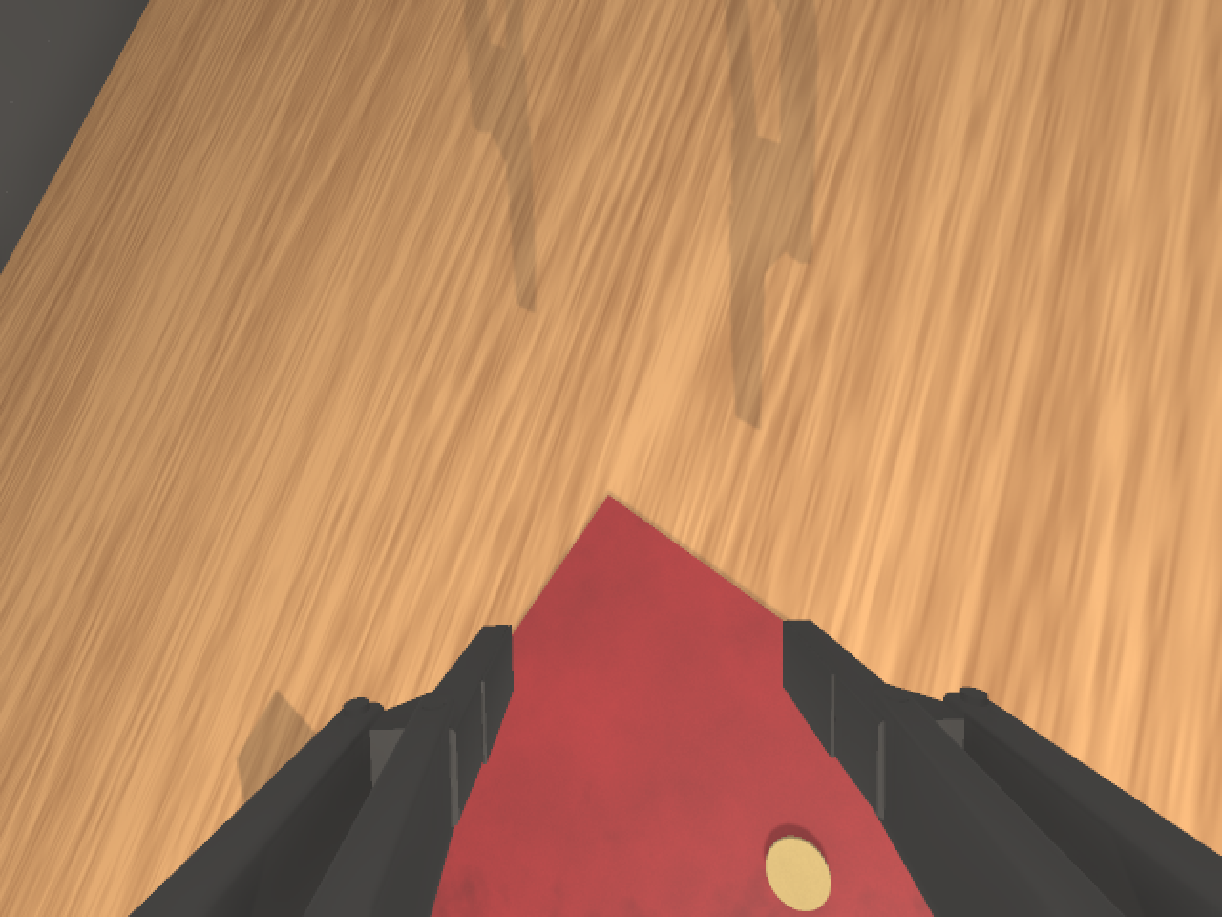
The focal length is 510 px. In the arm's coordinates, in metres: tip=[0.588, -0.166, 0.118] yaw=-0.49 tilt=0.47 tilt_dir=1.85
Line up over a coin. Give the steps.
Coin: pixel (799, 874)
Where the gripper would land: (689, 640)
Gap right in the image: about 0.032 m
Gap up in the image: about -0.073 m
Image right, in the arm's axes = (cos(yaw), sin(yaw)) = (cos(-0.49), sin(-0.49)) = (0.882, -0.471)
Image up, in the arm's axes = (-sin(yaw), cos(yaw)) = (0.471, 0.882)
Move = gap right * image right + gap up * image up = 0.032 * (0.882, -0.471) + (-0.073) * (0.471, 0.882) = (-0.006, -0.079) m
New position = tip + move = (0.588, -0.166) + (-0.006, -0.079) = (0.582, -0.245) m
Distance to move = sqrt((-0.006)^2 + (-0.079)^2) = 0.079 m
Lined up to begin with (within 0.02 m)? 0.079 >= 0.02, so no
